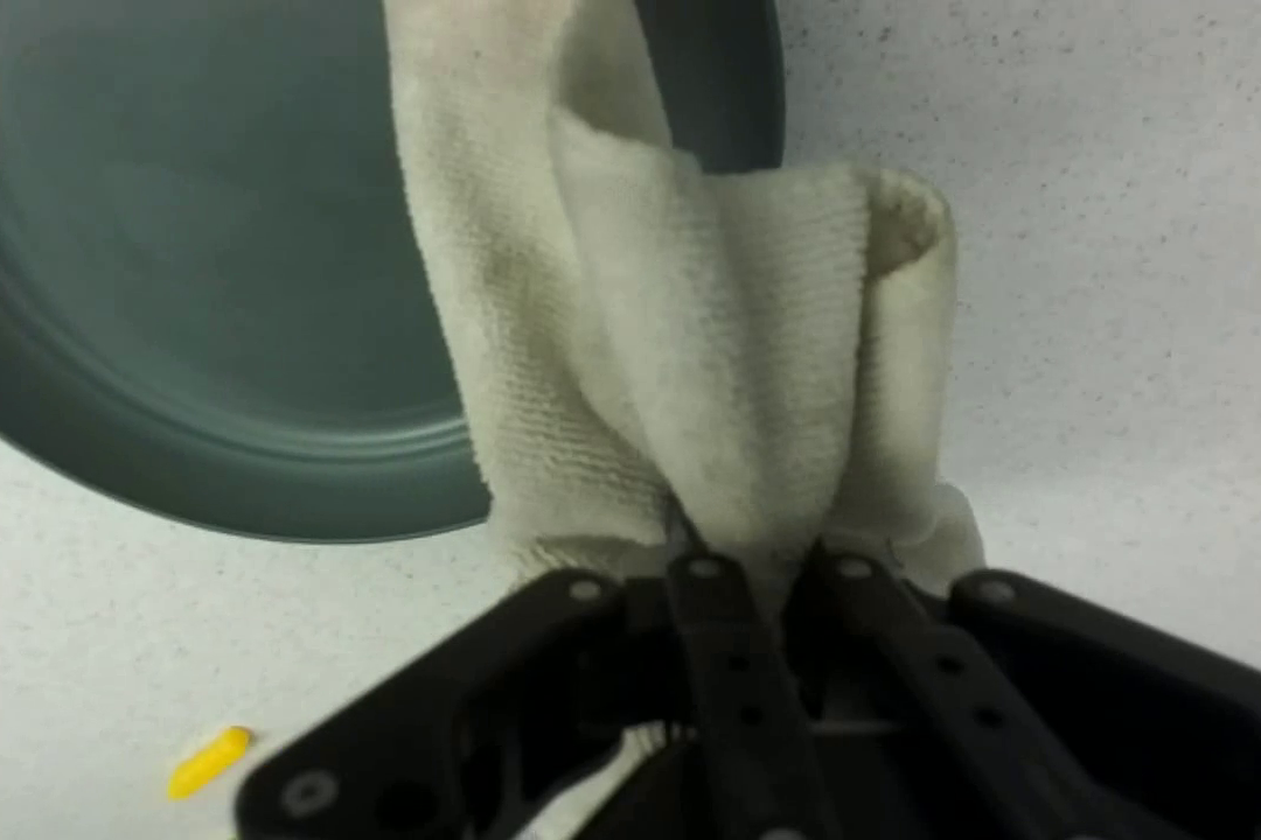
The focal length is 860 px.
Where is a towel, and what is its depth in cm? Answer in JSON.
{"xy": [695, 316], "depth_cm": 13.6}
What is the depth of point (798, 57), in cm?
24.7
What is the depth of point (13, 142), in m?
0.238
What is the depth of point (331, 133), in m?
0.244
